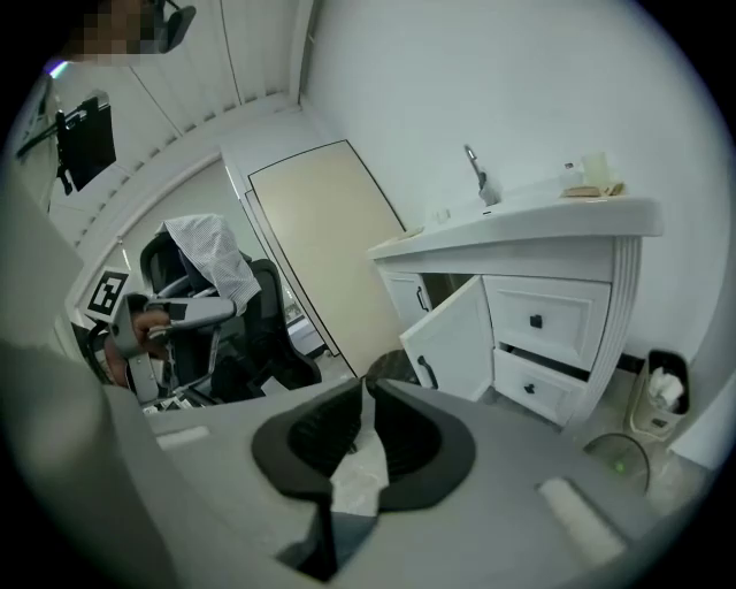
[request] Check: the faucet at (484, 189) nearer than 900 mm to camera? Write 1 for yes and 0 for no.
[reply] 1
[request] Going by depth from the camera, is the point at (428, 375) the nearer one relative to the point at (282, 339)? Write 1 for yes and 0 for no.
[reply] 1
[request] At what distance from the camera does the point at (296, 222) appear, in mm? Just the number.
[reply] 1143
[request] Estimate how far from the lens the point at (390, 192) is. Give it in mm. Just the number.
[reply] 1225
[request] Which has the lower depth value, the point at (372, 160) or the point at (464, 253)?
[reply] point at (464, 253)
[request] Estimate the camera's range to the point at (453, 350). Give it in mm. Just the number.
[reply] 394
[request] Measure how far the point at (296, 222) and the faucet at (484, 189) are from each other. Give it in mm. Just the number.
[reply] 1149
